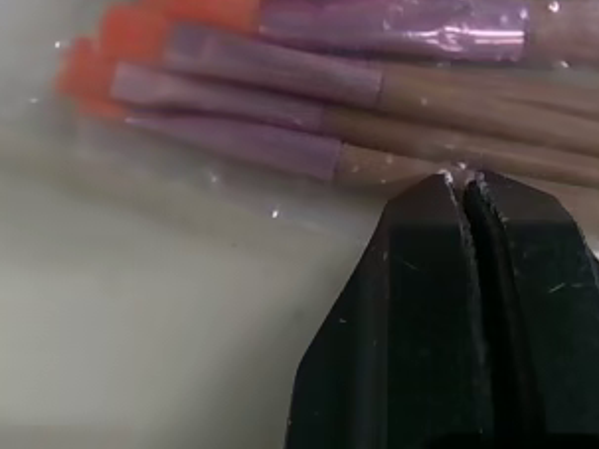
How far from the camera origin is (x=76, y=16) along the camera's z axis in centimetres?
11.9

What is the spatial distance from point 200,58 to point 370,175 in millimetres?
28

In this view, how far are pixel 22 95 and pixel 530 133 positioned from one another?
0.236 ft

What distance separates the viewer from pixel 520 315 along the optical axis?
0.065m

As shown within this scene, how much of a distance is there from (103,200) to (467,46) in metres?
0.054

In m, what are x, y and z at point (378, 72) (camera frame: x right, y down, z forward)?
(0.011, -0.021, 0.103)

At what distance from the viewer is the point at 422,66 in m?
0.107

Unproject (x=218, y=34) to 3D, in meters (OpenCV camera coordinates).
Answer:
(-0.011, -0.026, 0.107)

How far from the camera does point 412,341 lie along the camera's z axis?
6.5 centimetres

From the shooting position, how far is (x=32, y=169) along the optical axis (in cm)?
11.0

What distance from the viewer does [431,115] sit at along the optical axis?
104 mm

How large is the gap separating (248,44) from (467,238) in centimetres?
4.4

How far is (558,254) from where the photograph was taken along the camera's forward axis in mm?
70

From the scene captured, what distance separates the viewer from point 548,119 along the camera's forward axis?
104 mm

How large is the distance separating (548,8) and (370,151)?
0.117 ft

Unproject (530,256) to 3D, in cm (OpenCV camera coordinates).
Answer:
(2.1, 0.3, 7.0)

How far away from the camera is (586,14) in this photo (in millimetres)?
110

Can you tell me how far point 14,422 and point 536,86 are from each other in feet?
0.262
